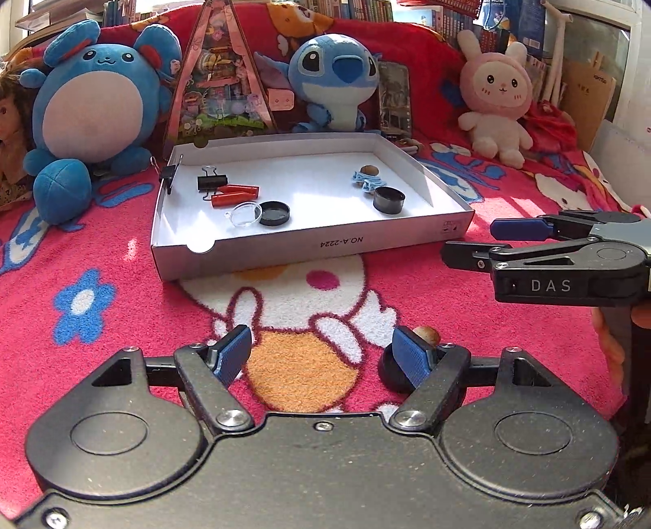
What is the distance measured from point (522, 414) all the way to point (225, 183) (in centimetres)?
32.7

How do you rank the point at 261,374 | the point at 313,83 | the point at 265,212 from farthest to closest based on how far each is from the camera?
the point at 313,83, the point at 265,212, the point at 261,374

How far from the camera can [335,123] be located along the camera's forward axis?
43.8 cm

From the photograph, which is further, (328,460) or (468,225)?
(468,225)

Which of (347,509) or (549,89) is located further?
(549,89)

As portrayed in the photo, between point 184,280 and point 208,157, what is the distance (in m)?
0.221

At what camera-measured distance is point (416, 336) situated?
0.122 metres

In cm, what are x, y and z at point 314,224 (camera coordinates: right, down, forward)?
(-0.9, -3.1, 28.8)

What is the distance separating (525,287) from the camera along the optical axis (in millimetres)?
116

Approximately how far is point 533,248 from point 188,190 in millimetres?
327

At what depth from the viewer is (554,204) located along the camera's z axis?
1.365 feet

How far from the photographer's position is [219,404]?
65 mm

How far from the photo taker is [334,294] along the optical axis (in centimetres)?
22.5

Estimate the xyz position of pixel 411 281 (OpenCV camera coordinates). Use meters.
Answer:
(0.073, 0.021, 0.246)

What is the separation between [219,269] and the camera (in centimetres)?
22.1

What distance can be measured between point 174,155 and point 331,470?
15.32 inches

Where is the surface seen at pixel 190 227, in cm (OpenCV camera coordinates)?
(-12.4, -2.7, 26.4)

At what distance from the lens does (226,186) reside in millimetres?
307

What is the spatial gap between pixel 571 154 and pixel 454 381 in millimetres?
757

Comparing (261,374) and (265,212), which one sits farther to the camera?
(265,212)

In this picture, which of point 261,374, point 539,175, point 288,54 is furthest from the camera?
point 539,175

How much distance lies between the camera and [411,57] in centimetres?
48.8

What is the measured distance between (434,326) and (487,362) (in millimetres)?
128
